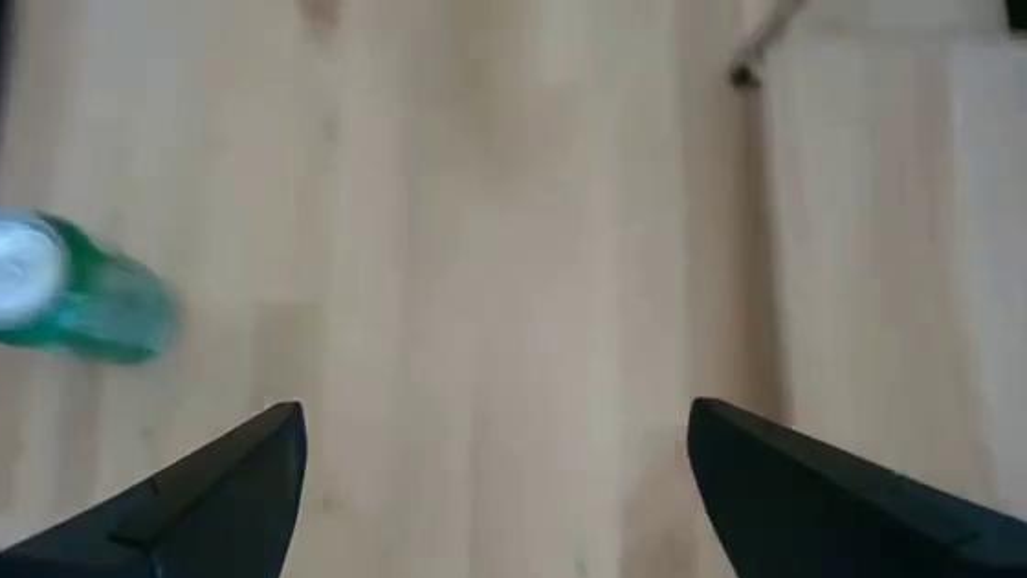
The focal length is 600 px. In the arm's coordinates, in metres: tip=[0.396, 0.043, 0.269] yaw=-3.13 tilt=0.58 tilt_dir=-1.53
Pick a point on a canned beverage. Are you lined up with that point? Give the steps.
Canned beverage: at (46, 290)
Where the gripper would land: (463, 455)
Error right in the picture ≈ -0.184 m
Error up in the picture ≈ 0.067 m
Picture right, in the arm's axes = (cos(yaw), sin(yaw)) = (cos(-3.13), sin(-3.13)) = (-1.000, -0.012)
Picture up, in the arm's axes = (-sin(yaw), cos(yaw)) = (0.012, -1.000)
Move = error right × picture right + error up × picture up = -0.184 × (-1.000, -0.012) + 0.067 × (0.012, -1.000) = (0.185, -0.065) m
New position = tip + move = (0.396, 0.043) + (0.185, -0.065) = (0.581, -0.022) m
Distance to move = √(0.185² + (-0.065)²) = 0.196 m
Lined up (within 0.02 m)? 0.196 ≥ 0.02, so no
